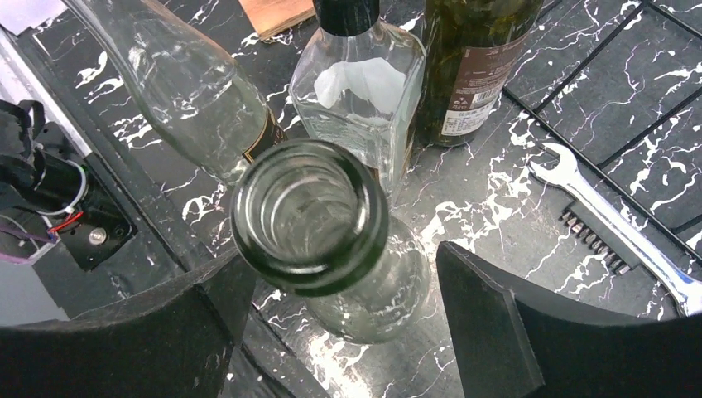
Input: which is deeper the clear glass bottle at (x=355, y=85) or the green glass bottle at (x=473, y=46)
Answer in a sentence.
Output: The green glass bottle is farther.
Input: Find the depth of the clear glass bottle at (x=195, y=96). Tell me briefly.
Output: Somewhere near 9 in.
